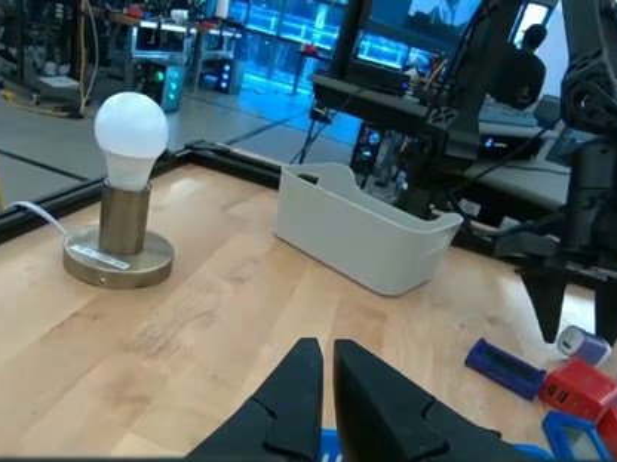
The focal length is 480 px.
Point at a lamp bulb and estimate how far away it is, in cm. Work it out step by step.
Pixel: (131, 128)
Opposite edges: (132, 92), (132, 190)
Size in pixels = 190 - 92 = 98 px
Physical size: about 7.8 cm
Distance = focal length * physical size / size in pixels = 480 * 7.8 / 98 = 38.2 cm
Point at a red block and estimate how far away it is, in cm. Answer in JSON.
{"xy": [579, 391], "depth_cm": 38.3}
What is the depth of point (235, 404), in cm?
32.0
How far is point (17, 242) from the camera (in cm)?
43.7
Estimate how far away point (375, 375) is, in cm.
8.5
